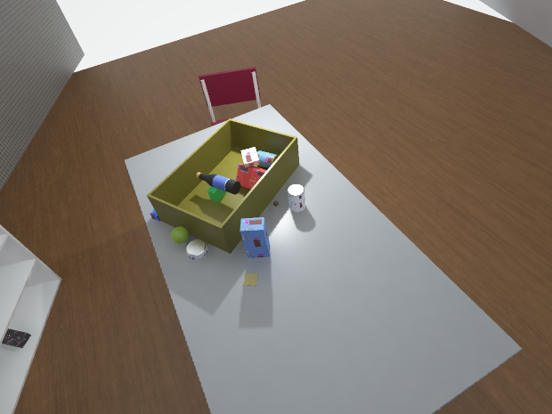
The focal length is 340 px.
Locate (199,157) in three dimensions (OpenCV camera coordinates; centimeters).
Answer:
(-36.7, -24.0, 164.1)

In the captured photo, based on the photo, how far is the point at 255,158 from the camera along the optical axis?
1570 millimetres

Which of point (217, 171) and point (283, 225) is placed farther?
point (217, 171)

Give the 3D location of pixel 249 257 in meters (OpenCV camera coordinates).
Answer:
(-0.107, 0.205, 1.378)

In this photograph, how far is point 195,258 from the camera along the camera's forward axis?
1.390m

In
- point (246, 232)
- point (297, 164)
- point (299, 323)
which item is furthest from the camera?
point (297, 164)

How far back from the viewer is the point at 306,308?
47.67 inches

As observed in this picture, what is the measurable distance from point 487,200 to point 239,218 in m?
2.044

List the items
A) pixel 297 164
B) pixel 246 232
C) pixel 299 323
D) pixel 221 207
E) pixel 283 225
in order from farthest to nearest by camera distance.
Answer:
pixel 297 164, pixel 221 207, pixel 283 225, pixel 246 232, pixel 299 323

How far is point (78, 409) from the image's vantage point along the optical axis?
1.863 meters

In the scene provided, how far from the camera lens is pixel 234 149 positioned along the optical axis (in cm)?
185.7

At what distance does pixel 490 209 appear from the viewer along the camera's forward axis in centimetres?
245.5

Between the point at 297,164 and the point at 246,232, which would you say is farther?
the point at 297,164

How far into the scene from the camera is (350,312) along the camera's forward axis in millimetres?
1183

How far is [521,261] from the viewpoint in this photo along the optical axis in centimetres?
216.4

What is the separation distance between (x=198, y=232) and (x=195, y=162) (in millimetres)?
380

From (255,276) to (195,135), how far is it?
1031mm

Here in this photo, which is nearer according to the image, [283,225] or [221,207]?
[283,225]

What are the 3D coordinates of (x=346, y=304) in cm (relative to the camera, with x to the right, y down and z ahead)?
(24.9, 34.5, 120.4)

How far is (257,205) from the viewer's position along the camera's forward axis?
1472 mm

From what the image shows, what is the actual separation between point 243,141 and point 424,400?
4.474ft

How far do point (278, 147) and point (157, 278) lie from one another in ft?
4.381

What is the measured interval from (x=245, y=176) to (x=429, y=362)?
102.7 centimetres
